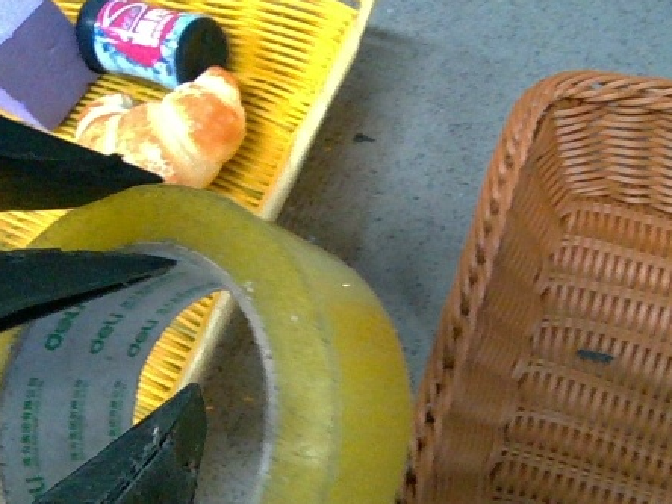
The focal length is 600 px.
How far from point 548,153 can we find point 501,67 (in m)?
0.106

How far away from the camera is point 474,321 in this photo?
23.5cm

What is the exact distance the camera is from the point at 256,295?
13.5 cm

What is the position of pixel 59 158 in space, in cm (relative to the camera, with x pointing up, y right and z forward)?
(2.3, -6.7, 15.4)

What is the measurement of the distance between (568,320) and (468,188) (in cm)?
9.3

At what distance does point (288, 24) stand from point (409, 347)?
0.196 m

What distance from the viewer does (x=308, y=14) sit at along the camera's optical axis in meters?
0.341

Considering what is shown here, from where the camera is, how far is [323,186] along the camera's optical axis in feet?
1.151

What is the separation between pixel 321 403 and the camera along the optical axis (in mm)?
123

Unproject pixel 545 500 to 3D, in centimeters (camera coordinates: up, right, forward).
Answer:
(-10.8, 9.1, 25.1)

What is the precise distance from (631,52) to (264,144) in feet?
0.738

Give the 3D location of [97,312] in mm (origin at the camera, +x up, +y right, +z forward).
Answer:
(-17, -67, 177)

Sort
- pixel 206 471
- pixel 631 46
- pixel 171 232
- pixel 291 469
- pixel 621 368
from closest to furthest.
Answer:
1. pixel 291 469
2. pixel 171 232
3. pixel 621 368
4. pixel 206 471
5. pixel 631 46

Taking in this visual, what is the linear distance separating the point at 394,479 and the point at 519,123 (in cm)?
17.7

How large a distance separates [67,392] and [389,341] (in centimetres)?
9.6

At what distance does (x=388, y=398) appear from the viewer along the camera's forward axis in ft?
0.460

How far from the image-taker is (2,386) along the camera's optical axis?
161mm

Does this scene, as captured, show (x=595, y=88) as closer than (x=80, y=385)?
No

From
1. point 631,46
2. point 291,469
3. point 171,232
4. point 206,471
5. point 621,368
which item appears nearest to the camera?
point 291,469

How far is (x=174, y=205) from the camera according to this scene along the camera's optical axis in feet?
0.496

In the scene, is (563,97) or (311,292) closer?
(311,292)

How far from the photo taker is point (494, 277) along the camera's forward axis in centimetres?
24.4

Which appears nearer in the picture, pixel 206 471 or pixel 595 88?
pixel 595 88
